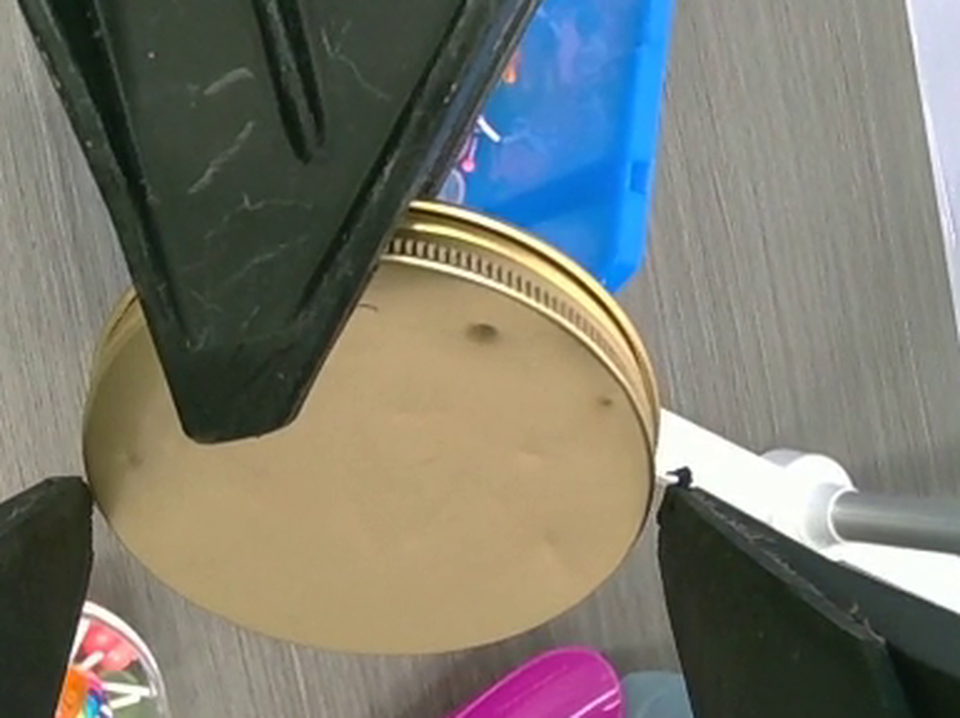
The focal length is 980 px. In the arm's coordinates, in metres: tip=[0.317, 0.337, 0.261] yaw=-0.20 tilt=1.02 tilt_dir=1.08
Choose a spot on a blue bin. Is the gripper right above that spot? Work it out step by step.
Blue bin: at (562, 155)
Going straight down, the gripper lands at: (371, 508)
Error right in the image ≈ 0.150 m
Error up in the image ≈ 0.124 m
Image right, in the arm's axes = (cos(yaw), sin(yaw)) = (cos(-0.20), sin(-0.20)) = (0.980, -0.199)
Image up, in the arm's axes = (-sin(yaw), cos(yaw)) = (0.199, 0.980)
Move = error right * image right + error up * image up = 0.150 * (0.980, -0.199) + 0.124 * (0.199, 0.980) = (0.172, 0.092) m
New position = tip + move = (0.317, 0.337) + (0.172, 0.092) = (0.489, 0.429) m
Length of the move = sqrt(0.172^2 + 0.092^2) = 0.195 m
Lined up (within 0.02 m)? 0.195 >= 0.02, so no
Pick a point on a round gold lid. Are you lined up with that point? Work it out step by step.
Round gold lid: at (455, 489)
Going straight down, the gripper lands at: (371, 508)
Error right in the image ≈ 0.007 m
Error up in the image ≈ 0.002 m
Image right, in the arm's axes = (cos(yaw), sin(yaw)) = (cos(-0.20), sin(-0.20)) = (0.980, -0.199)
Image up, in the arm's axes = (-sin(yaw), cos(yaw)) = (0.199, 0.980)
Move = error right * image right + error up * image up = 0.007 * (0.980, -0.199) + 0.002 * (0.199, 0.980) = (0.007, 0.001) m
New position = tip + move = (0.317, 0.337) + (0.007, 0.001) = (0.324, 0.338) m
Length of the move = sqrt(0.007^2 + 0.001^2) = 0.007 m
Lined up (within 0.02 m)? 0.007 < 0.02, so yes
